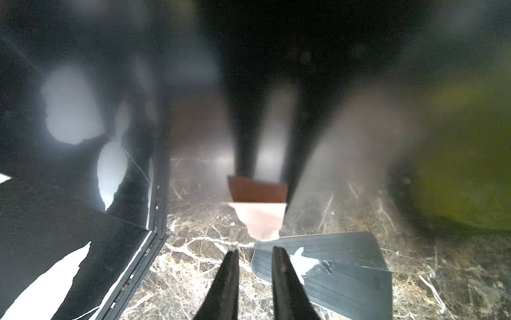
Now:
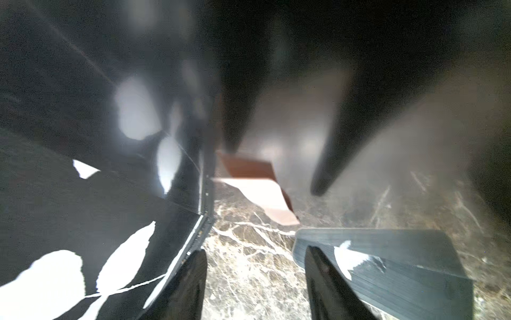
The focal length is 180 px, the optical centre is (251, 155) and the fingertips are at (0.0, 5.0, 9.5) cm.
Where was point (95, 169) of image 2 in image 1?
[9, 177]
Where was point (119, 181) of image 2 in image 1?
[42, 193]
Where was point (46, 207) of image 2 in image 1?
out of view
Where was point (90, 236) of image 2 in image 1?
out of view
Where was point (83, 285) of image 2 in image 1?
out of view
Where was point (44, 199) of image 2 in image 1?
out of view
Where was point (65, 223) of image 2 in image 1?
out of view
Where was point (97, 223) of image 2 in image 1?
[5, 249]
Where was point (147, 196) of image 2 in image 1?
[81, 212]
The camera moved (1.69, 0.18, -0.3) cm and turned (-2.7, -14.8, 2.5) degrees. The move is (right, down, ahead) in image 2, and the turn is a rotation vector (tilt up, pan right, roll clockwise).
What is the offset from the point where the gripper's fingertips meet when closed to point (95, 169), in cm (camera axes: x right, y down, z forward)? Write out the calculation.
In image 1: (9, 177)
Lens distortion: small, but non-square pixels can throw off triangulation
Estimated depth ≈ 19.1 cm
Right of the camera = (x - centre x) · depth / focal length = (95 - 251) · 19.1 / 180 = -16.6 cm
Down from the camera = (y - centre y) · depth / focal length = (169 - 155) · 19.1 / 180 = 1.5 cm
Offset = (right, down, depth) - fingertips = (-16.6, 1.5, 19.1) - (0.0, 5.0, 9.5) = (-16.6, -3.5, 9.6) cm
Between the fingers? no
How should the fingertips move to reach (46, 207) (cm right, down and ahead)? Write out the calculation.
In image 1: out of view, so can't triangulate
Estimated depth ≈ 16.5 cm
Right of the camera ≈ -18.8 cm
Down from the camera ≈ 4.4 cm
Offset = (right, down, depth) - fingertips = (-18.8, 4.4, 16.5) - (0.0, 5.0, 9.5) = (-18.8, -0.6, 7.0) cm
Between the fingers? no
